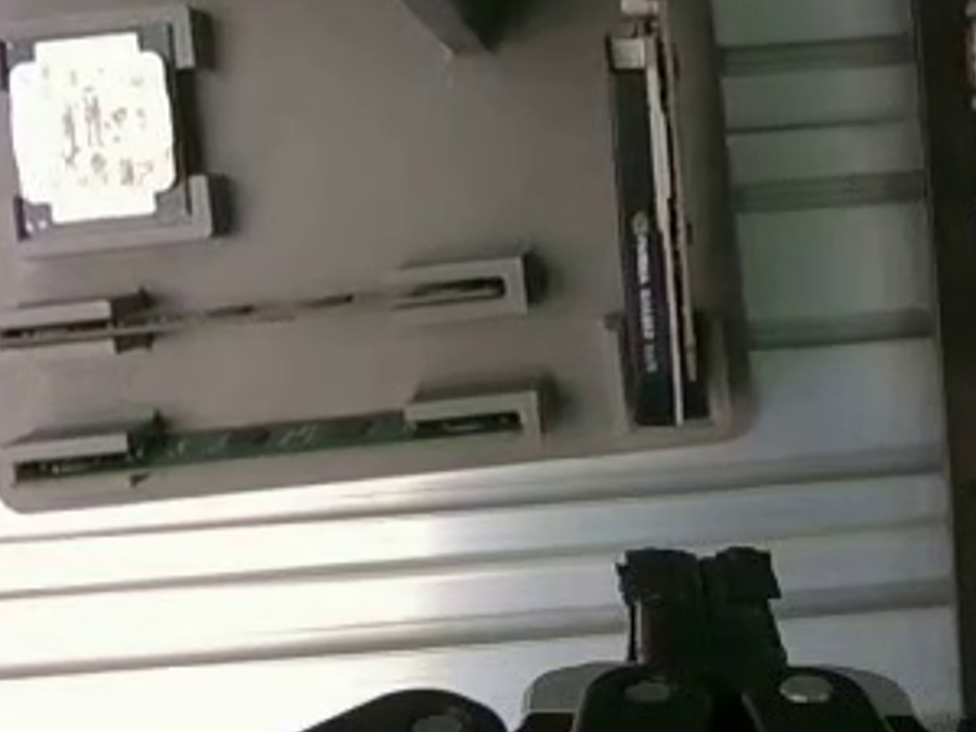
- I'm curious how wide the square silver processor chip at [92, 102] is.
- 4.5 cm
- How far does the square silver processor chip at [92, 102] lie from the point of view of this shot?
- 34.7 cm
